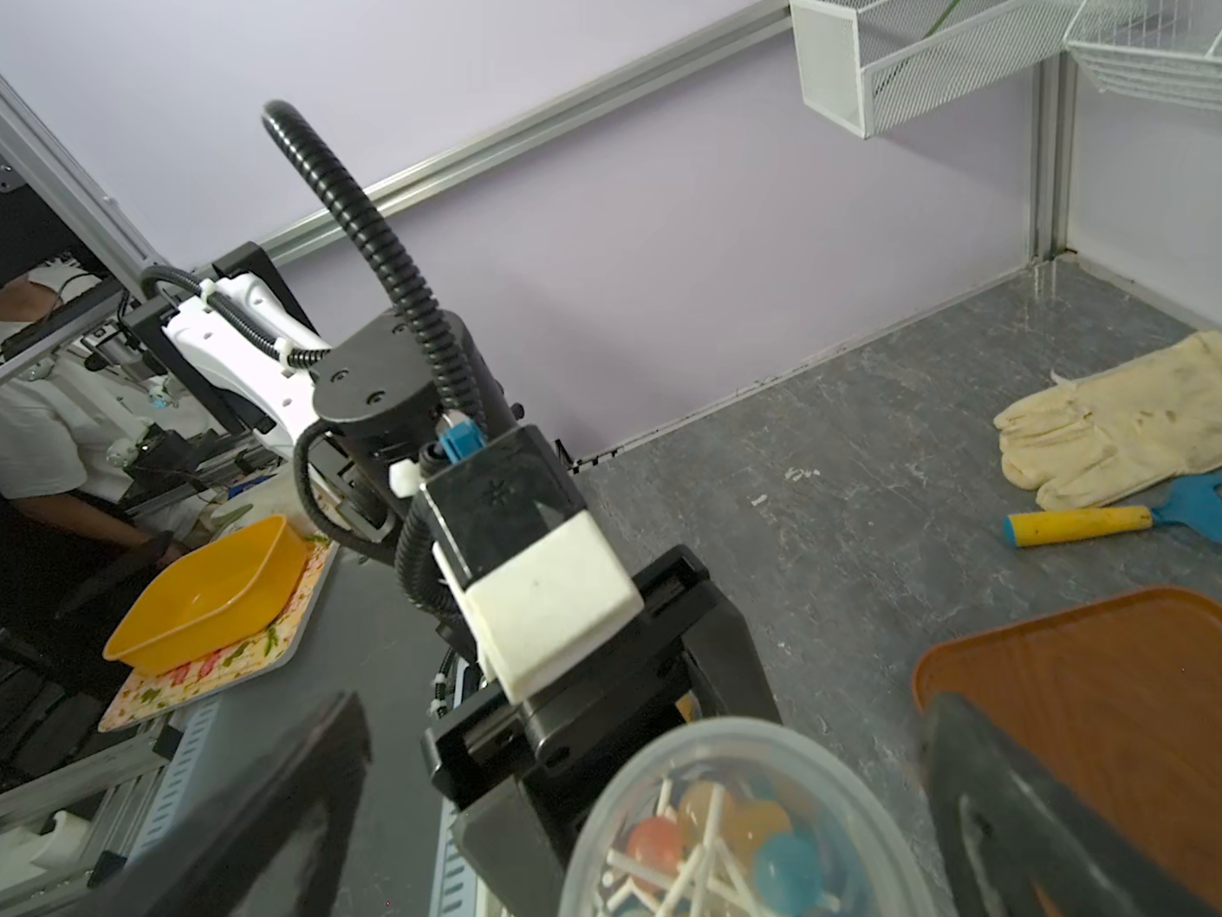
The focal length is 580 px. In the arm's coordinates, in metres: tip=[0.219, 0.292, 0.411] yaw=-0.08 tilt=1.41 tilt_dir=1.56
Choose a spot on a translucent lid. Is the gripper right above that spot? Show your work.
Translucent lid: at (757, 816)
Where the gripper would land: (688, 796)
Offset right in the image ≈ 0.012 m
Offset up in the image ≈ -0.003 m
Image right, in the arm's axes = (cos(yaw), sin(yaw)) = (cos(-0.08), sin(-0.08)) = (0.997, -0.080)
Image up, in the arm's axes = (-sin(yaw), cos(yaw)) = (0.080, 0.997)
Move = offset right × image right + offset up × image up = 0.012 × (0.997, -0.080) + (-0.003) × (0.080, 0.997) = (0.012, -0.004) m
Goal = tip + move = (0.219, 0.292) + (0.012, -0.004) = (0.231, 0.288) m
Distance to move = √(0.012² + (-0.004)²) = 0.013 m
Lined up (within 0.02 m)? 0.013 < 0.02, so yes
